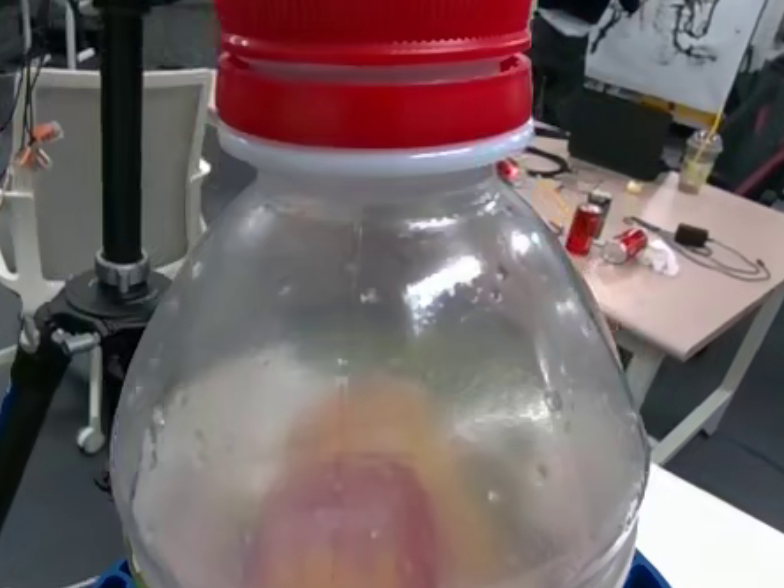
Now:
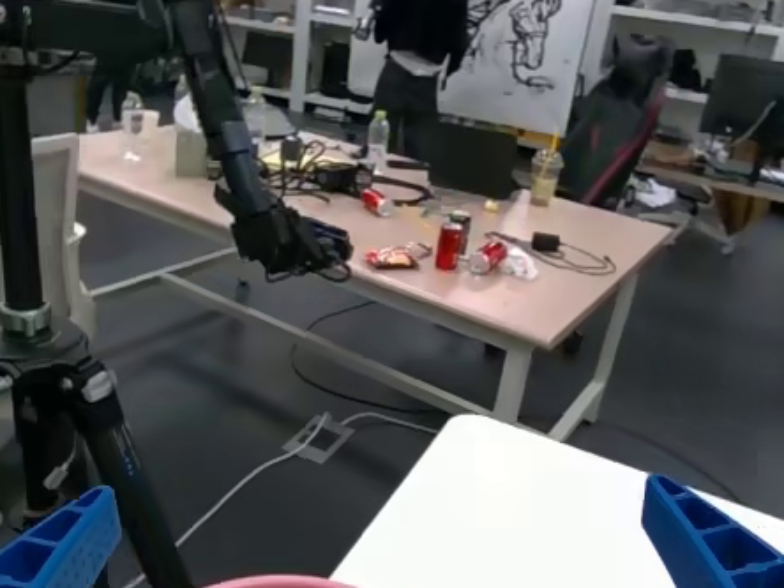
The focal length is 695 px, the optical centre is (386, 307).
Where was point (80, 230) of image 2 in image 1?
[205, 167]
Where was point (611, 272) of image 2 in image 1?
[764, 279]
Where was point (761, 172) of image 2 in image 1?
out of view
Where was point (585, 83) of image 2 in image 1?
[753, 58]
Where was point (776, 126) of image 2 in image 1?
out of view
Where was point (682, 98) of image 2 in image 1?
out of view
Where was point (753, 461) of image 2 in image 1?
out of view
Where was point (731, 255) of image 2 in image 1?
out of view
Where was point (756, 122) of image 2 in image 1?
out of view
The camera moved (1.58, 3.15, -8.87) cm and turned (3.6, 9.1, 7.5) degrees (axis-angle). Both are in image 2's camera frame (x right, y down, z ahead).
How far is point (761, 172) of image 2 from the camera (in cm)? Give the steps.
Same point in image 1: out of view, so can't triangulate
Estimated depth ≈ 332.8 cm
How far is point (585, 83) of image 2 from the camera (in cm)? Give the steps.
Same point in image 1: (753, 58)
Lens distortion: small
Corrected for the turn = (753, 58) rotated by (-3.6, -9.1, -7.5) degrees = (587, 85)
Shift in x = 587 − 585 = 2 px, too small to triangulate
Estimated depth ≈ 575.4 cm
